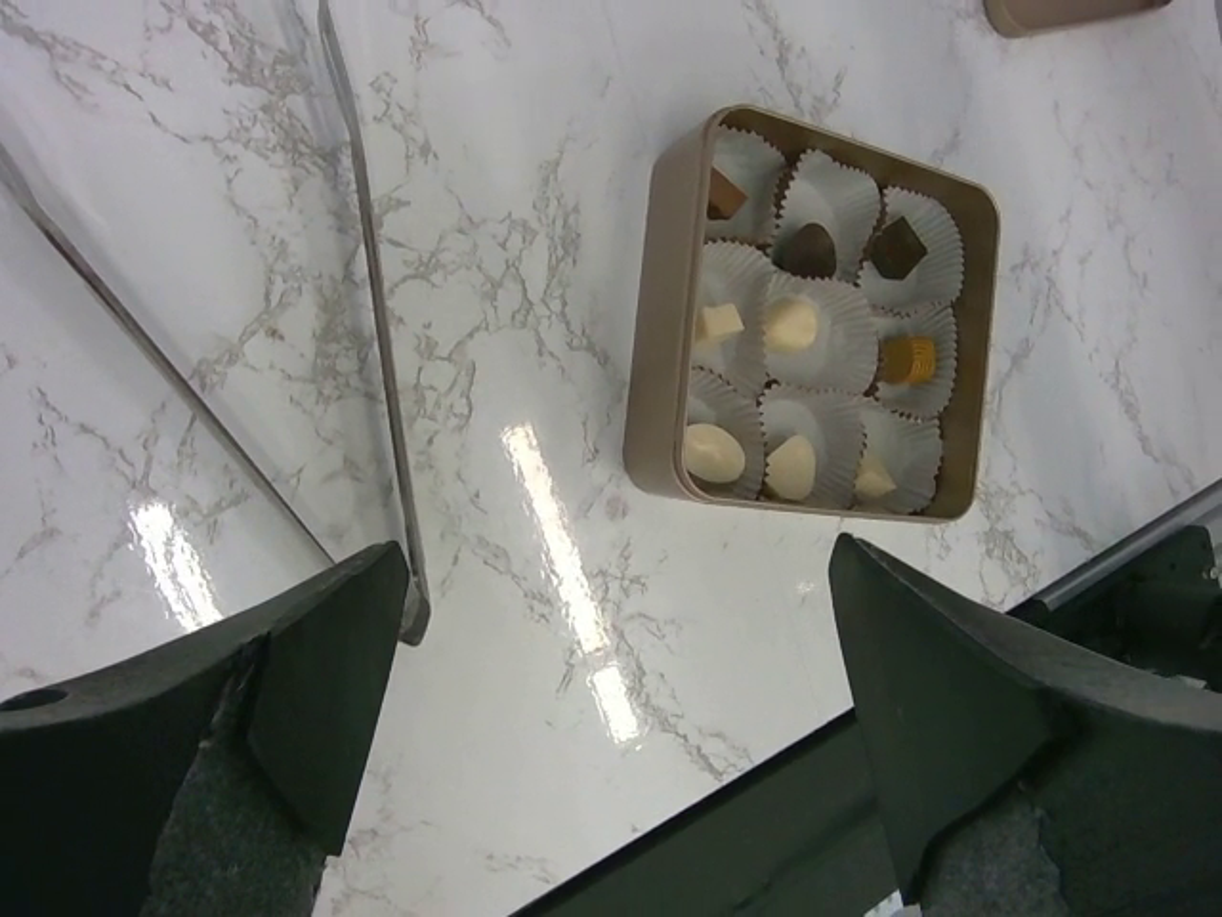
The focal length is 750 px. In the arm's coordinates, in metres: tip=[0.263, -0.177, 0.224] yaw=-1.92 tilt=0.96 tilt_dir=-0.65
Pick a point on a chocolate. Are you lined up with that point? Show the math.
Chocolate: at (898, 249)
Going straight down, the gripper lands at: (442, 514)
Error right in the image ≈ 0.253 m
Error up in the image ≈ 0.145 m
Image right, in the arm's axes = (cos(yaw), sin(yaw)) = (cos(-1.92), sin(-1.92)) = (-0.342, -0.940)
Image up, in the arm's axes = (-sin(yaw), cos(yaw)) = (0.940, -0.342)
Move = error right × image right + error up × image up = 0.253 × (-0.342, -0.940) + 0.145 × (0.940, -0.342) = (0.050, -0.287) m
New position = tip + move = (0.263, -0.177) + (0.050, -0.287) = (0.313, -0.464) m
Distance to move = √(0.050² + (-0.287)²) = 0.291 m
Lined up (within 0.02 m)? 0.291 ≥ 0.02, so no
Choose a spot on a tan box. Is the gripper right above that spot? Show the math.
Tan box: at (680, 172)
Going straight down, the gripper lands at: (442, 514)
Error right in the image ≈ 0.105 m
Error up in the image ≈ 0.159 m
Image right, in the arm's axes = (cos(yaw), sin(yaw)) = (cos(-1.92), sin(-1.92)) = (-0.342, -0.940)
Image up, in the arm's axes = (-sin(yaw), cos(yaw)) = (0.940, -0.342)
Move = error right × image right + error up × image up = 0.105 × (-0.342, -0.940) + 0.159 × (0.940, -0.342) = (0.114, -0.153) m
New position = tip + move = (0.263, -0.177) + (0.114, -0.153) = (0.377, -0.330) m
Distance to move = √(0.114² + (-0.153)²) = 0.191 m
Lined up (within 0.02 m)? 0.191 ≥ 0.02, so no
